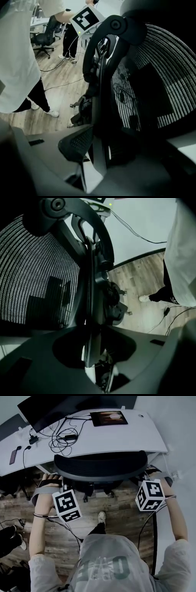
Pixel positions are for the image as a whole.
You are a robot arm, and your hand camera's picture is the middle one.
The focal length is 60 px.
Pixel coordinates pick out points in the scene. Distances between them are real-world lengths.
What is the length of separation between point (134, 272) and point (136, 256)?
0.326m

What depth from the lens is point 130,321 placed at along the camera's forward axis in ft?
2.743

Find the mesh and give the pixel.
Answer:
(19, 282)

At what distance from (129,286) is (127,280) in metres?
0.110

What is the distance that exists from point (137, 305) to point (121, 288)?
15.08 inches

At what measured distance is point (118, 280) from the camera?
3.474ft

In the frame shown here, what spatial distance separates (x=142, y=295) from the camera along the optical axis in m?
0.804

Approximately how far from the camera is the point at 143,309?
0.767 meters

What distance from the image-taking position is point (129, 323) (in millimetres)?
837

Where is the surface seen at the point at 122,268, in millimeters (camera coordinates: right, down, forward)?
(485, -536, 1046)

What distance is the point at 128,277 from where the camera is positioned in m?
0.964

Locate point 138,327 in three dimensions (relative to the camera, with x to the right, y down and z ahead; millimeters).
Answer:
(630, 481, 751)

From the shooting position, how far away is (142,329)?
0.707 meters

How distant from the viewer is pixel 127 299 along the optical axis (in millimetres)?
936

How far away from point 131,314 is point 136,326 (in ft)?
0.668

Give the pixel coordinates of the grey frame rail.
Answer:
(93, 294)
